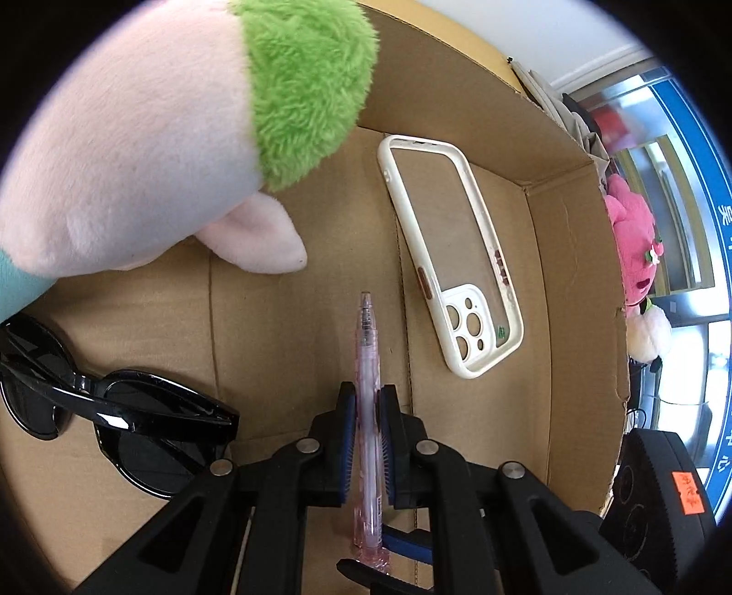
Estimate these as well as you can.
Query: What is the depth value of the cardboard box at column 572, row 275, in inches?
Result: 7.8
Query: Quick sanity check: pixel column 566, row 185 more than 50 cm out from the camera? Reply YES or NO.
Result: NO
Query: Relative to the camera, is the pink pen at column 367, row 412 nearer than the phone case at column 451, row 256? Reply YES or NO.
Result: YES
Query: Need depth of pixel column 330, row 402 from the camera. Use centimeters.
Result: 12.4
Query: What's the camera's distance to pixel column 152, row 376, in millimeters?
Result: 80
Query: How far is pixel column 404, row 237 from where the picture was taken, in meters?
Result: 0.152
